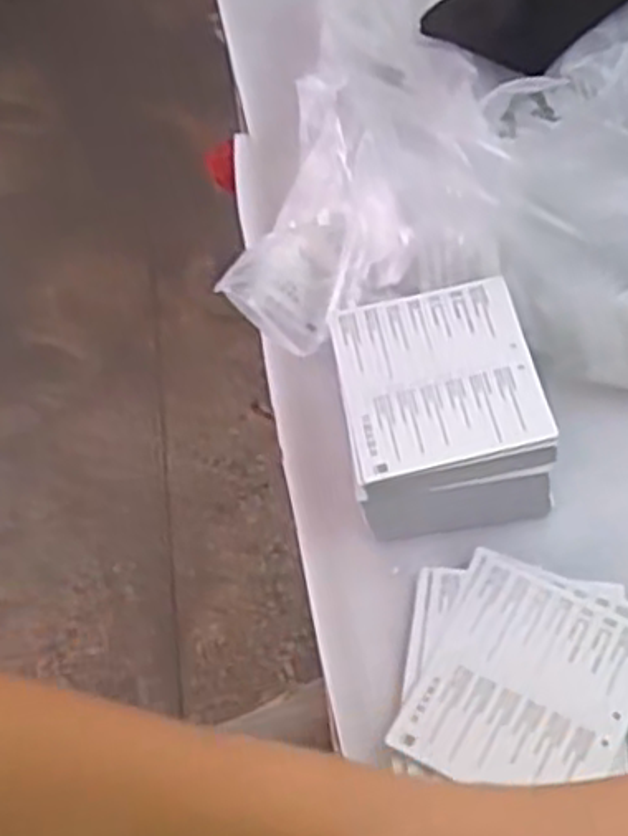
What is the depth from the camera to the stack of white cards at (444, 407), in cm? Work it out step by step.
Edges: (429, 292), (470, 530)
Actual span across the view ≈ 11.9 cm
Span in the image = √((470 - 429)² + (530 - 292)²) = 242 px
Focal length ≈ 1020 px
Distance = focal length · actual span / span in the image = 1020 · 11.9 / 242 = 50.2 cm
